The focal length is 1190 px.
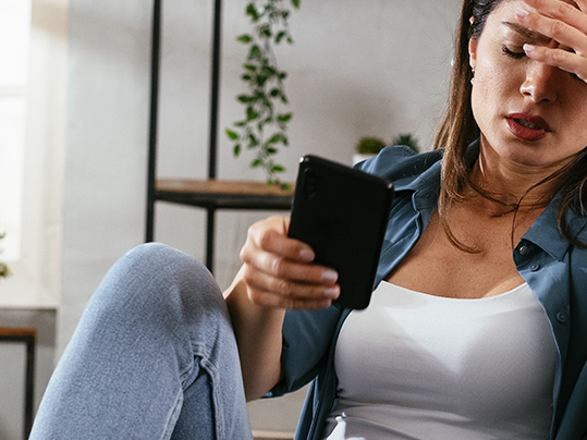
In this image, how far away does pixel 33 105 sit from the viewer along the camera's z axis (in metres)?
2.73

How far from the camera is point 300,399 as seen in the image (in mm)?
2476

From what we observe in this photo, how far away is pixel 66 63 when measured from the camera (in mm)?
2654

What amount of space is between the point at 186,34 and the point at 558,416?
5.46ft

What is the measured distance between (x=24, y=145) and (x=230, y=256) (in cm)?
59

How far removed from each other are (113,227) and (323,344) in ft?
4.73

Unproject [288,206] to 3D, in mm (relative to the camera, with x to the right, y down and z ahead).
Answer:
(-11, -26, 2335)

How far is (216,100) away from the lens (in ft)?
8.14

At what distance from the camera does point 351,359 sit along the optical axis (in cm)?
118

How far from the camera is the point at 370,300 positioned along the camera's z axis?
3.84ft

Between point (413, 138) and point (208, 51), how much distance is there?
53 centimetres

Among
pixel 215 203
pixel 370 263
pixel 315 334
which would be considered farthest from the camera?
pixel 215 203

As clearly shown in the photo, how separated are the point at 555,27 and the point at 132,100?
1593 millimetres

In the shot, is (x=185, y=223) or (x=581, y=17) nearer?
(x=581, y=17)

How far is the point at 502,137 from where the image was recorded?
4.00 feet

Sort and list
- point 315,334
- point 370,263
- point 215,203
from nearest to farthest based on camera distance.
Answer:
1. point 370,263
2. point 315,334
3. point 215,203

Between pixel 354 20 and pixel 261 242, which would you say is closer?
pixel 261 242

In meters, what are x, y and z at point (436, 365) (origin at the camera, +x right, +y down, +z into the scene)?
(0.13, 0.14, 1.13)

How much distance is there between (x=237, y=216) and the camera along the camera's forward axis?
254 cm

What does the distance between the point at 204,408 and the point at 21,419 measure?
5.72ft

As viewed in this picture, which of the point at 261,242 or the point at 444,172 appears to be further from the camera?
the point at 444,172

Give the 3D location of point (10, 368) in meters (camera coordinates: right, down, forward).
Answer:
(-0.64, 0.34, 2.65)

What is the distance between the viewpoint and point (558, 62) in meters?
1.11
